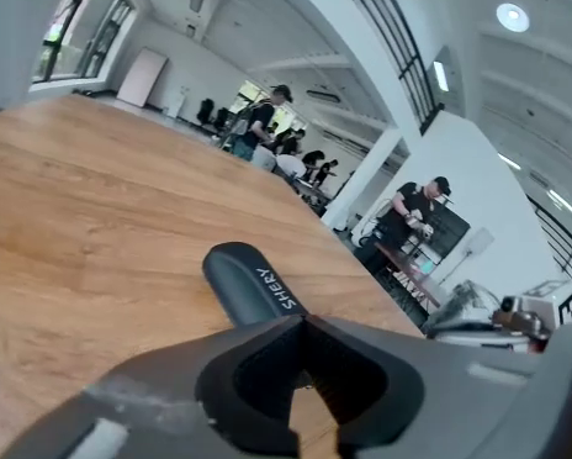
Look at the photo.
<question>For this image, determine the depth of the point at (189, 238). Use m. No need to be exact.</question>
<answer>0.24</answer>
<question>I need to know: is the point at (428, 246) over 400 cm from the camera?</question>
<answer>no</answer>
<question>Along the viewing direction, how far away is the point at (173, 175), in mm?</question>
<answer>336</answer>
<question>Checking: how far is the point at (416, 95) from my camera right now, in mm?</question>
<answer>2473</answer>
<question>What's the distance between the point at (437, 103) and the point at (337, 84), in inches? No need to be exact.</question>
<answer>92</answer>
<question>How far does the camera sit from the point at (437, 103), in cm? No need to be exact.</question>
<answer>280</answer>
